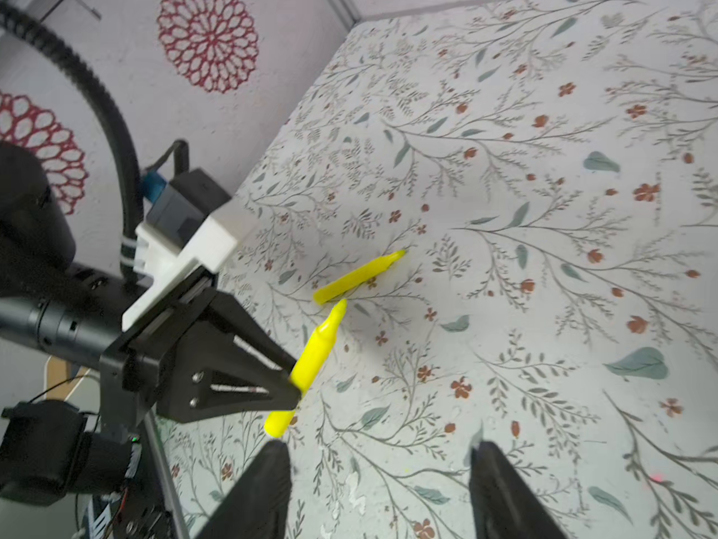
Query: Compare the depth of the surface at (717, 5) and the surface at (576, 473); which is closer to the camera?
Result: The surface at (576, 473)
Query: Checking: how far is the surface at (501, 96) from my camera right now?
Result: 0.410 meters
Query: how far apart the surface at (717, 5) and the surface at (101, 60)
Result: 0.789 meters
